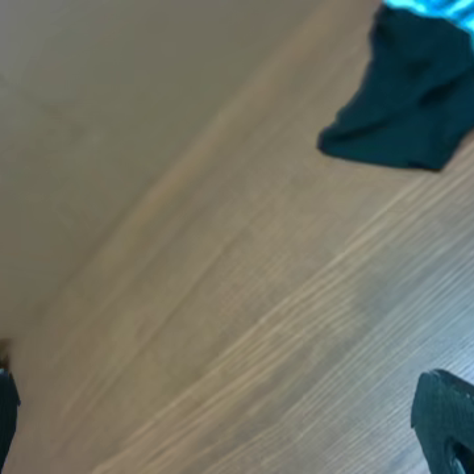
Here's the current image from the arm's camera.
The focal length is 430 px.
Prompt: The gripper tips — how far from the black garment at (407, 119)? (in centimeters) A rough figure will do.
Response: around 38 centimeters

